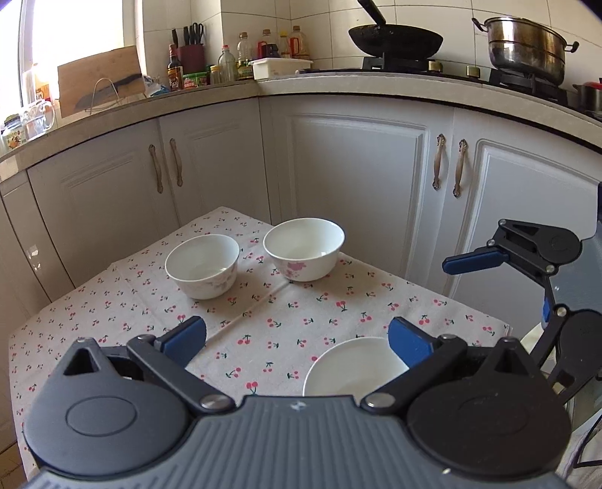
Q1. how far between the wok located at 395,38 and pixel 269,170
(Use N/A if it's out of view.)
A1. 64.1 cm

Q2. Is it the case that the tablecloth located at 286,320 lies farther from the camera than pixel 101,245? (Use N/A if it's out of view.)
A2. No

